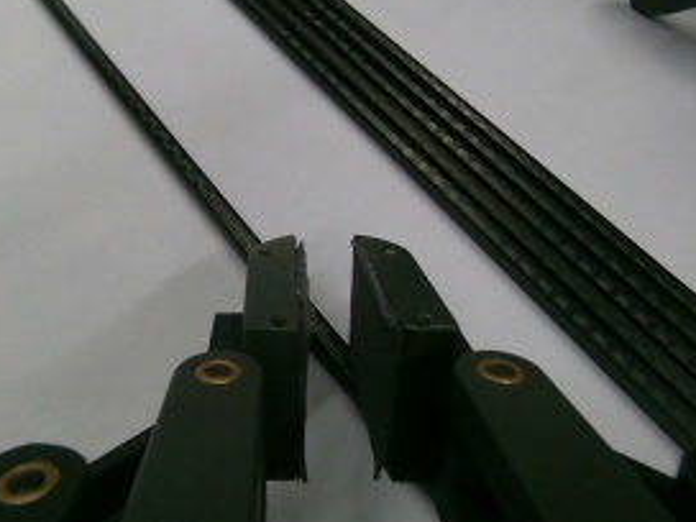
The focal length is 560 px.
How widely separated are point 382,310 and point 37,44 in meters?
0.116

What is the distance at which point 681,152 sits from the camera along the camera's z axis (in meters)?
0.156

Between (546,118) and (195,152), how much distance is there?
9.1cm

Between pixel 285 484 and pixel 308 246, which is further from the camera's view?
pixel 308 246

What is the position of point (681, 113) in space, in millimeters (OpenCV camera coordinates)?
(90, -40, 163)

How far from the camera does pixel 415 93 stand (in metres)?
0.142

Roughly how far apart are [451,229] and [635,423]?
54 mm

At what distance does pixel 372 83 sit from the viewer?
0.142m

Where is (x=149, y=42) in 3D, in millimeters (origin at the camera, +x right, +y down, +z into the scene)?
(-52, -57, 138)

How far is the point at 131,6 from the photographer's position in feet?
0.467

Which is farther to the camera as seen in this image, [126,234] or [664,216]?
[664,216]

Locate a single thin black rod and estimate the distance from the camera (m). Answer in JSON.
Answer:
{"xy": [147, 113], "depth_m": 0.128}

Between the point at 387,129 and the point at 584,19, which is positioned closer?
the point at 387,129

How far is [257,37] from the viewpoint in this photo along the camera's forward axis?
14.6cm

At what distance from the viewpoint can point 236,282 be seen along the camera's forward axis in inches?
4.54

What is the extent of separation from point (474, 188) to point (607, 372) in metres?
0.048

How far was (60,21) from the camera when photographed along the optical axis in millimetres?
135

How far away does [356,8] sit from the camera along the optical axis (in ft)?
0.516
